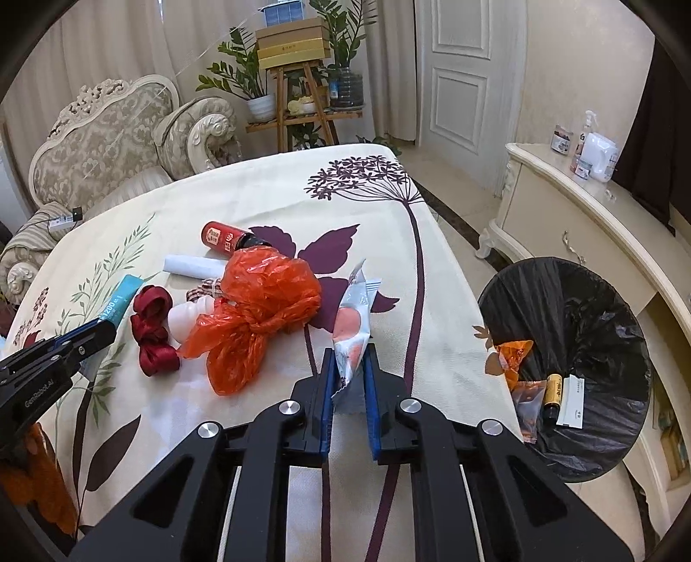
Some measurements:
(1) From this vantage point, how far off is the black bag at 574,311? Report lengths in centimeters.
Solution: 27.8
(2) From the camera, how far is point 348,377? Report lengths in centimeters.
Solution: 10.3
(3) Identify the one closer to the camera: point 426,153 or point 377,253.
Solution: point 377,253
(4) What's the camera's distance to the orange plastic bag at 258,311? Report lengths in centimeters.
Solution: 12.7
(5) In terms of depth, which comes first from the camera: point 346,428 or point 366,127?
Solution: point 346,428
